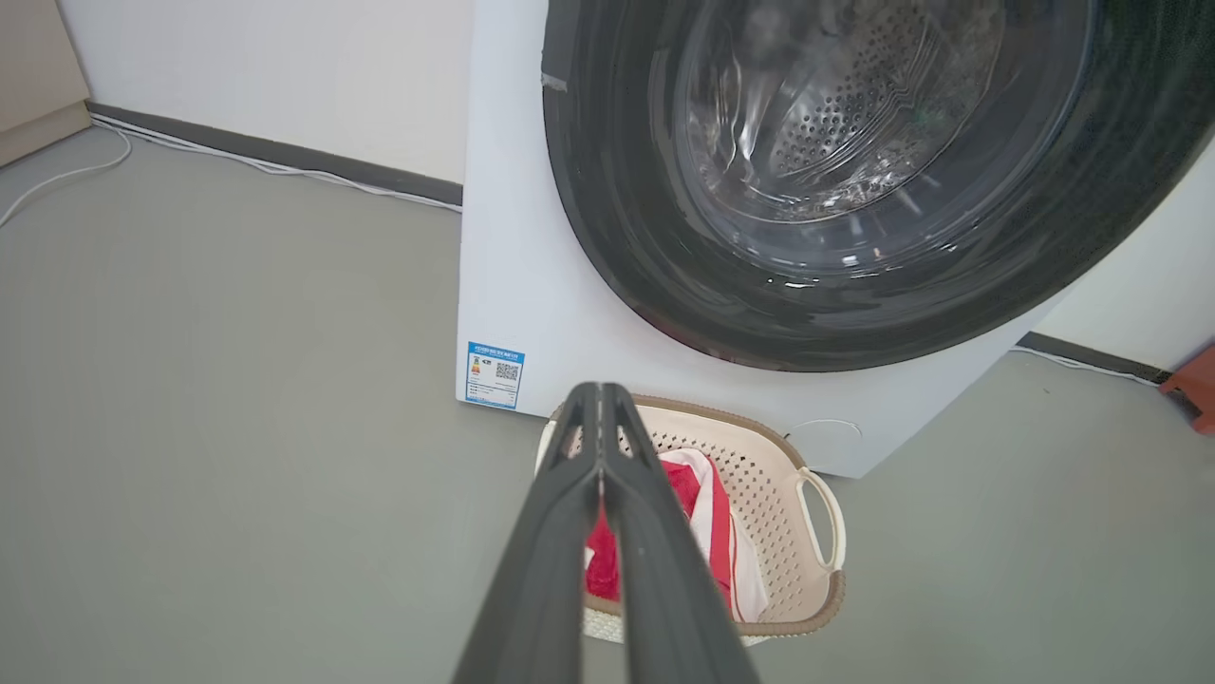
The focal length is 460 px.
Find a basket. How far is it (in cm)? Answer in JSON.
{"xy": [761, 466], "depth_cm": 54.7}
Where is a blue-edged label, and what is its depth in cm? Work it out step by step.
Position in the image: (495, 364)
Edges: (467, 371), (520, 381)
Size in the image = √((520 - 467)² + (381 - 371)²) = 54 px
Actual size ≈ 7.0 cm
Depth = focal length · actual size / size in the image = 460 · 7.0 / 54 = 59.6 cm
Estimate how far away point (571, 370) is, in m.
0.571
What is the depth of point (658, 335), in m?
0.520
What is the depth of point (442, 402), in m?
0.638
